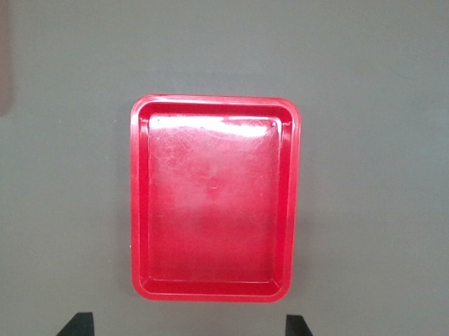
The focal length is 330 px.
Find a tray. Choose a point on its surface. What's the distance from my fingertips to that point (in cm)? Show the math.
Where the fingertips would meet: at (192, 322), depth: about 16.4 cm
Tray: at (215, 159), depth: about 54.0 cm
Forward = object depth - fingertip depth = 54.0 - 16.4 = 37.6 cm
Right of the fingertips: about 1.2 cm
Down from the fingertips: about -13.2 cm
Total distance = sqrt(forward^2 + right^2 + down^2) = sqrt(37.6^2 + 1.2^2 + (-13.2)^2) = 39.9 cm
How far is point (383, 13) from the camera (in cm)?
51.2
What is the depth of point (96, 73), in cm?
52.1
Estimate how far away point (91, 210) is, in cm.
55.1
